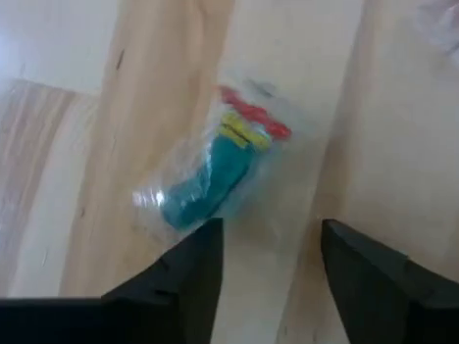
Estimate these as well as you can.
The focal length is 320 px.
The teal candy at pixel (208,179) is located 1.1 inches from the end effector's fingertips.
